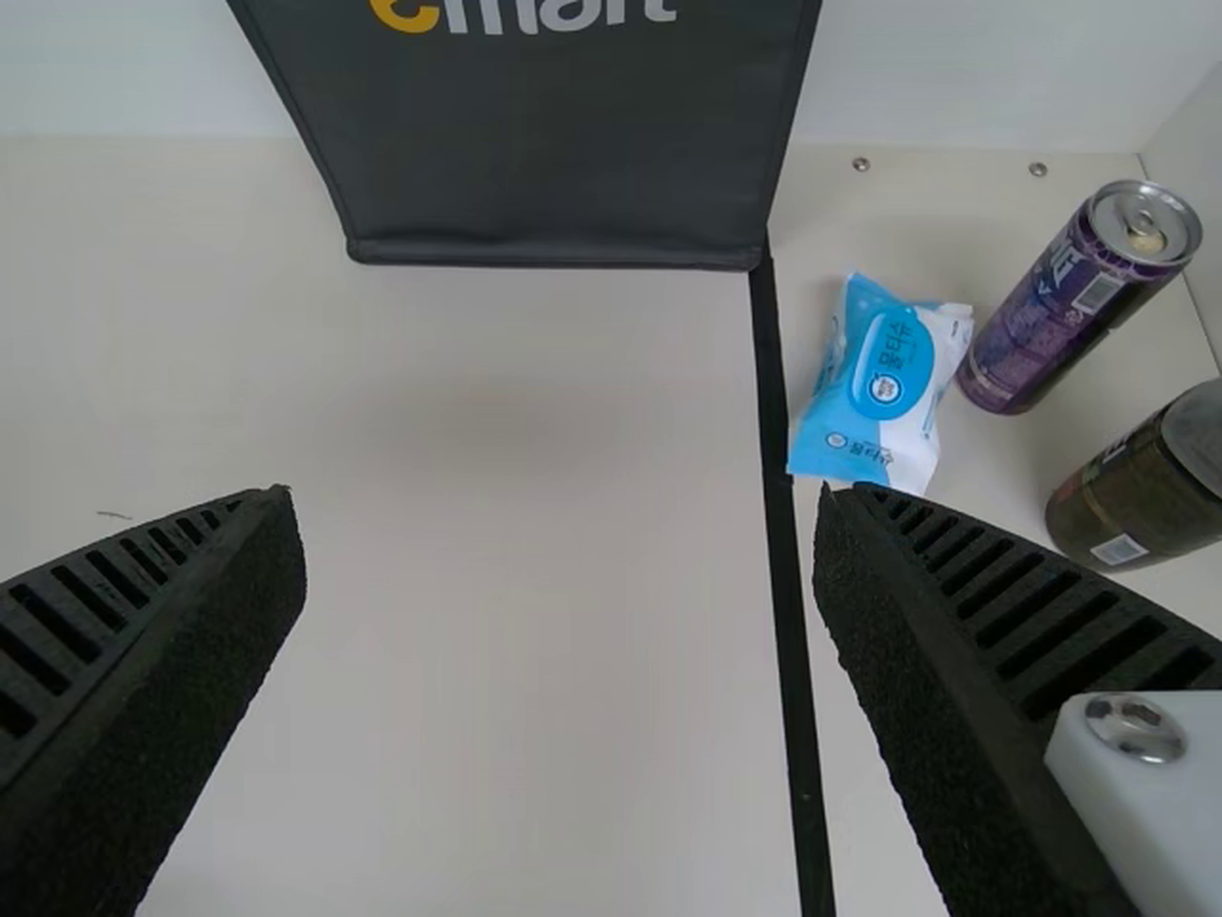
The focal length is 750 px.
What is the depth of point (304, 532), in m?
0.459
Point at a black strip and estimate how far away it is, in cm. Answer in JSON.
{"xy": [812, 849], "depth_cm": 38.9}
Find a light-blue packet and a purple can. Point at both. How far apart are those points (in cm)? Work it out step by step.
Light-blue packet: pixel (892, 358), depth: about 44.9 cm
Purple can: pixel (1131, 239), depth: about 37.4 cm
Gap in the image plane: about 10.6 cm
Depth gap = 44.9 - 37.4 = 7.5 cm
Distance = sqrt(gap in the image plane^2 + depth gap^2) = sqrt(10.6^2 + 7.5^2) = 13.0 cm
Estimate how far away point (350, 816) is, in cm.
39.2
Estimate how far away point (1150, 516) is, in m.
0.384
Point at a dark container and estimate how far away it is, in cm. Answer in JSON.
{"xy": [1142, 505], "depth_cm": 38.5}
